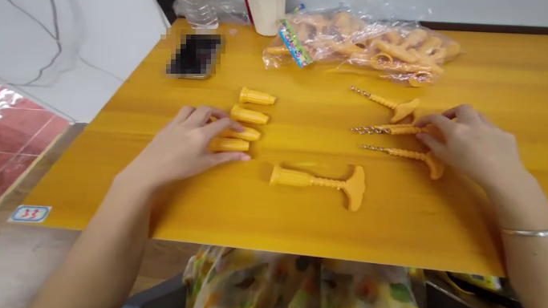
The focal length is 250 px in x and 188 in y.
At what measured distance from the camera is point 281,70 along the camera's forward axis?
0.466 metres

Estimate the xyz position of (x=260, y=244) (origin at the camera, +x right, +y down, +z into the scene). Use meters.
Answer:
(-0.015, 0.139, 0.313)

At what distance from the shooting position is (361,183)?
0.322 metres

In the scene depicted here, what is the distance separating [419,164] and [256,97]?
0.907 feet

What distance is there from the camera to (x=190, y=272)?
567 millimetres

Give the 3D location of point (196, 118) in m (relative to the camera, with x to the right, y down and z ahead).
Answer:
(-0.092, -0.058, 0.308)

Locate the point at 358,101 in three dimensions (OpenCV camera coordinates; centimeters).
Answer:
(14.4, -11.8, 41.2)

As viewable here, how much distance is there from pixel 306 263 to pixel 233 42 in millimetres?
600

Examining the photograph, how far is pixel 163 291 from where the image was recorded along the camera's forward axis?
1.637 feet

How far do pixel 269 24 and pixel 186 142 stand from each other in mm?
395

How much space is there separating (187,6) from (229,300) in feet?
2.347

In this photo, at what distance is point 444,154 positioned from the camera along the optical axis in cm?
28.7

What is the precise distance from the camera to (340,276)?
1.520ft

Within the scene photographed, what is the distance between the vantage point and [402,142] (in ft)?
1.137

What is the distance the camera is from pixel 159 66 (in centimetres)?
48.2

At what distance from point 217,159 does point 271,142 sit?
9.5 centimetres

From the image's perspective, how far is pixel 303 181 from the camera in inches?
12.54

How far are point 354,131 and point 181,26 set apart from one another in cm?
50.4
